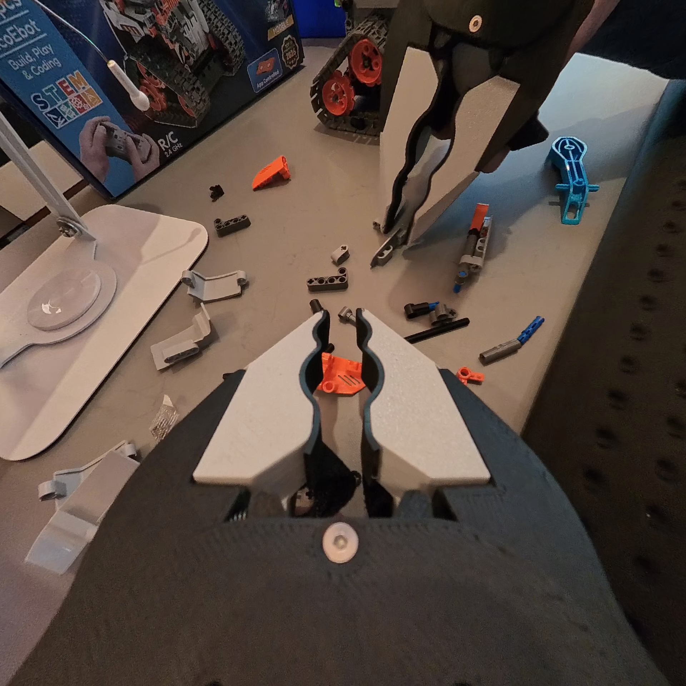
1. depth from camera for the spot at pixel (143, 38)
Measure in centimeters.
26.9
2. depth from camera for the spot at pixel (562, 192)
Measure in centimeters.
23.3
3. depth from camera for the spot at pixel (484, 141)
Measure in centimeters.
16.4
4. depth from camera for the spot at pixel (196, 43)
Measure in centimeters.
29.9
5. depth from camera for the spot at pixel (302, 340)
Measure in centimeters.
10.9
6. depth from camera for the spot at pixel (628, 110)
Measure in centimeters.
26.6
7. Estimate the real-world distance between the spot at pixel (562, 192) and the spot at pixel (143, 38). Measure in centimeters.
40.0
